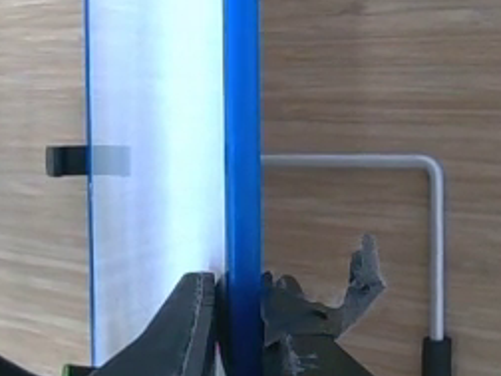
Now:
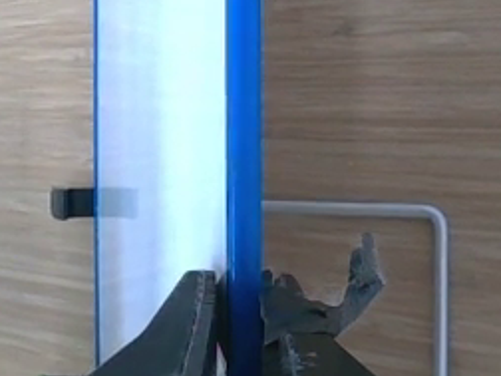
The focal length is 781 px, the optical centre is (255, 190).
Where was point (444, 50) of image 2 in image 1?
[457, 29]
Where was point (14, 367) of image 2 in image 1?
[22, 350]
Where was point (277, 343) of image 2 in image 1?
on the gripper
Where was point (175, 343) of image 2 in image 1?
on the gripper
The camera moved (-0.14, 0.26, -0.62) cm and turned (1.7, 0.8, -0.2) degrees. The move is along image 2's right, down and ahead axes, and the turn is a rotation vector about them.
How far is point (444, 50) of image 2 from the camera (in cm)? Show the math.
Match in image 1: (457, 29)
Lens distortion: small
Without the rotation = (457, 29) rotated by (-1.7, -0.8, 0.2) degrees = (445, 54)
Disparity in y = 54 − 50 = 4 px, too small to triangulate
Estimated depth ≈ 27.9 cm
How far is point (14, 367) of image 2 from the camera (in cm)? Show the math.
Match in image 1: (22, 350)
Lens distortion: small
Without the rotation = (22, 350) rotated by (-1.7, -0.8, 0.2) degrees = (8, 374)
Disparity in y = 374 − 367 = 7 px, too small to triangulate
Estimated depth ≈ 38.8 cm
